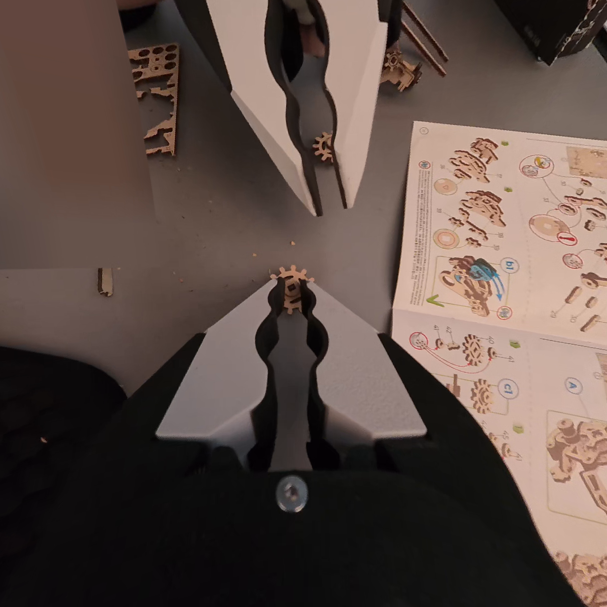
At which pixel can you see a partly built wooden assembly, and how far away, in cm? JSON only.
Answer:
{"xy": [398, 70], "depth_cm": 20.3}

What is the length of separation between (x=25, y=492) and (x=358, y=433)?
0.16 metres

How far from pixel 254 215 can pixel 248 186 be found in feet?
0.08

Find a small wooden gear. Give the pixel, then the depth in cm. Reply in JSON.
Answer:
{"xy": [292, 291], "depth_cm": 16.2}

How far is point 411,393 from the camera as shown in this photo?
0.244 feet

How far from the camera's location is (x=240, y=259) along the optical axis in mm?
177

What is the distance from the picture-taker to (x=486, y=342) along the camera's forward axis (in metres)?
0.15

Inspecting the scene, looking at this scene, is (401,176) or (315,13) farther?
(401,176)

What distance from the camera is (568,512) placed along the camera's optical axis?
129 mm

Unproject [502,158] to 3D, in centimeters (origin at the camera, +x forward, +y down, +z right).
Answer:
(19.5, -10.2, 13.9)

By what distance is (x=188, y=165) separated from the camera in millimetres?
202

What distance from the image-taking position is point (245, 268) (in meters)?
0.17

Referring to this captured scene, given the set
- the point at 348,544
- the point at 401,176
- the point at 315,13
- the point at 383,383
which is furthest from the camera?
the point at 401,176

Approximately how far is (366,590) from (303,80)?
11.65 inches

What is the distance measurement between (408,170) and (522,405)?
0.526 ft

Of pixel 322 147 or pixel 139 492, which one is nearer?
pixel 139 492

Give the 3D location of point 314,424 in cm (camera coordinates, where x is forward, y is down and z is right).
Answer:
(7.7, 3.4, 0.3)

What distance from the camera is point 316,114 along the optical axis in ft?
0.71

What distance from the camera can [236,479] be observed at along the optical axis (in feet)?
0.17
